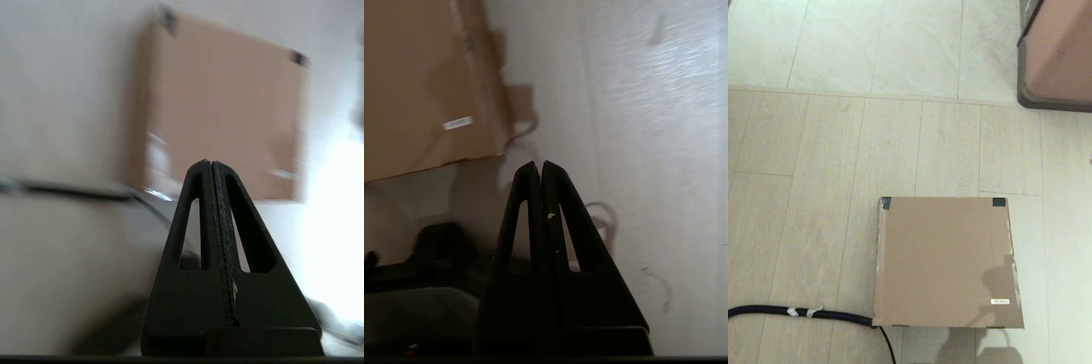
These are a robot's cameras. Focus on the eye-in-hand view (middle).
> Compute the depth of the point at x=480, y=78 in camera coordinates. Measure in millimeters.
approx. 431 mm
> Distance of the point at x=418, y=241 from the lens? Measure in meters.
approx. 0.62 m
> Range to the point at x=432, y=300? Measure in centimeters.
approx. 47 cm
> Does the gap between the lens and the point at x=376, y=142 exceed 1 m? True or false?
false
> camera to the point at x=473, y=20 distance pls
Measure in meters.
approx. 0.46 m
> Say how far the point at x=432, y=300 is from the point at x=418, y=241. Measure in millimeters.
approx. 182 mm
